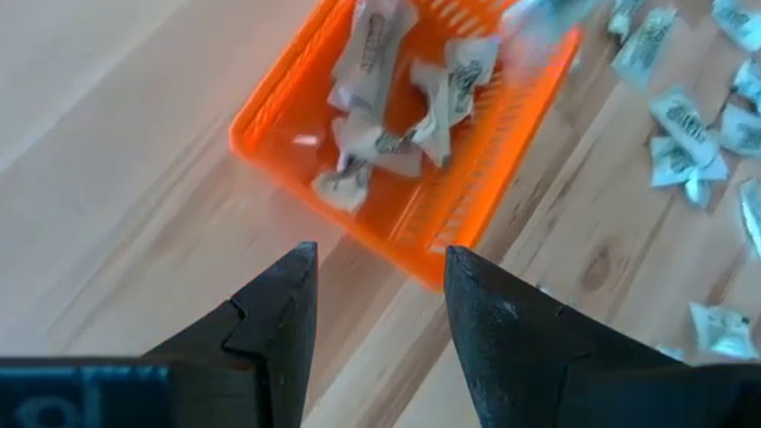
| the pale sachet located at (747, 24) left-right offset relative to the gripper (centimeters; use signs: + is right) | +31.1 |
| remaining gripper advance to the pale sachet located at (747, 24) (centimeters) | 29.3 |
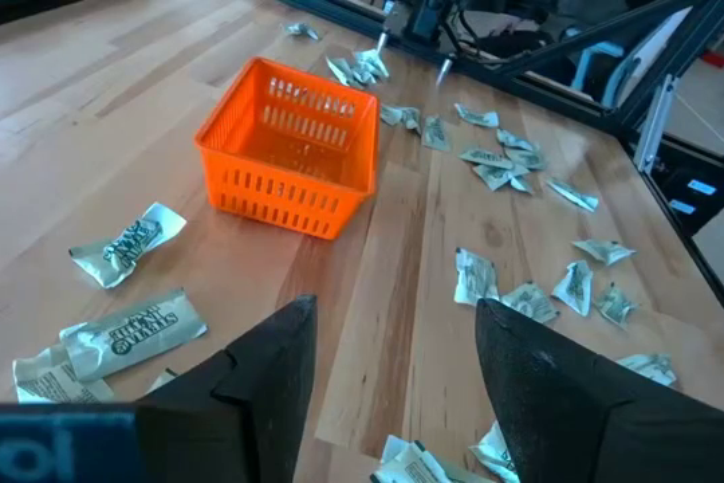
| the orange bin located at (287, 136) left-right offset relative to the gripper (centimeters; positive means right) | -8.0 |
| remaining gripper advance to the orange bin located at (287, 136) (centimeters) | 30.5 |
